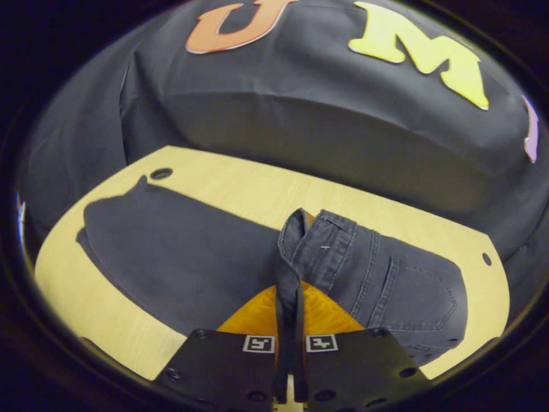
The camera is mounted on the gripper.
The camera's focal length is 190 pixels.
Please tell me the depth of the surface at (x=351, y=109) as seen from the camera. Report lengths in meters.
0.275 m
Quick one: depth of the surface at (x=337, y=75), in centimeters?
23.9 cm
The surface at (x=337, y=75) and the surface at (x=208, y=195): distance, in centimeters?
34.8 cm
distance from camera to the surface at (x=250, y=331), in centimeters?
7.4 cm
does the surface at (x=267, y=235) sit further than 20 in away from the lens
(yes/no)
no
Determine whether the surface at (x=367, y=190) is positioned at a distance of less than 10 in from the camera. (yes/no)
no
